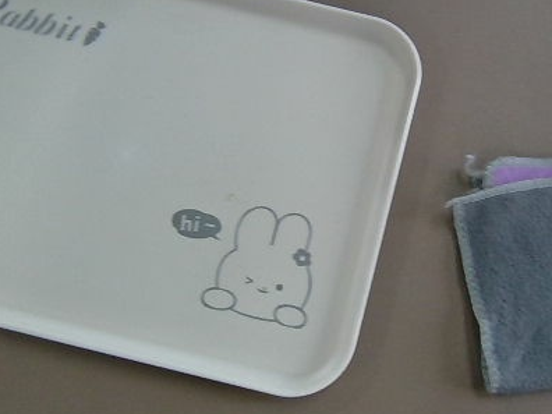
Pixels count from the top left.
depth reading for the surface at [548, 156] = 0.367 m.
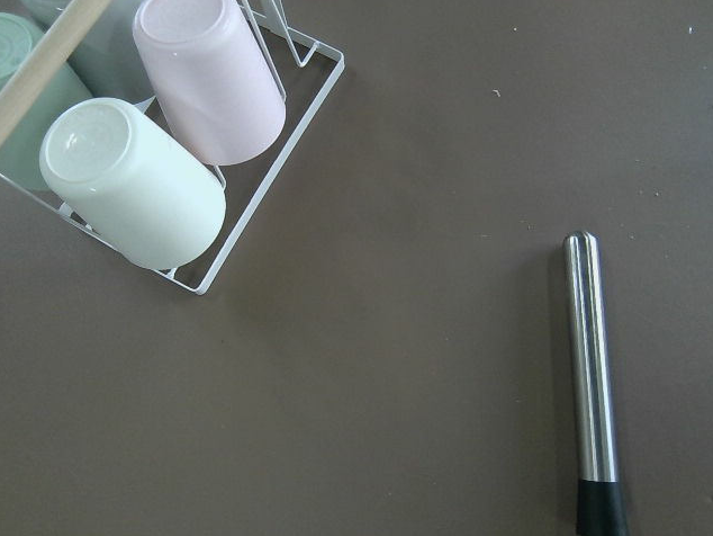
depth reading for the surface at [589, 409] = 0.352 m.
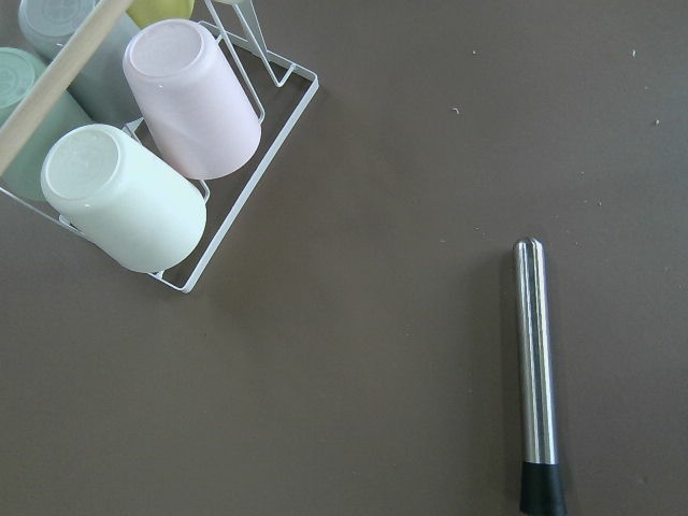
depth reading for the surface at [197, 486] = 0.387 m.
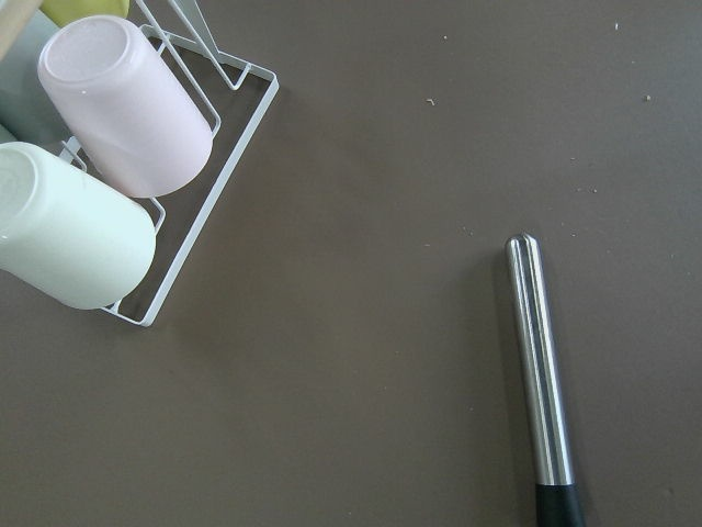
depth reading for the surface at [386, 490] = 0.351 m.
